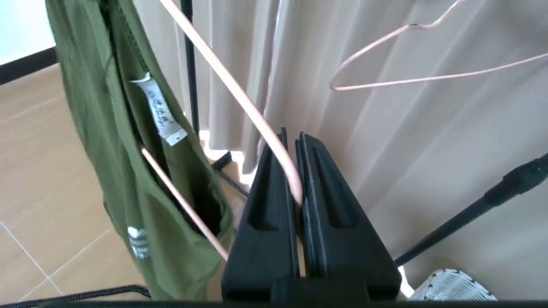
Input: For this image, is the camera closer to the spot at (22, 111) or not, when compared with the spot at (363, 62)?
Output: No
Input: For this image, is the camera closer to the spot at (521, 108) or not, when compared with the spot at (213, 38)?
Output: Yes
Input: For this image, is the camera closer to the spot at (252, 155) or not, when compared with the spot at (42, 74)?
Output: Yes
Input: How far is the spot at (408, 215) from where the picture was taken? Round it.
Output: Estimated at 90 cm.
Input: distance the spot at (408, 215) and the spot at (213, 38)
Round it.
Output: Close to 81 cm.
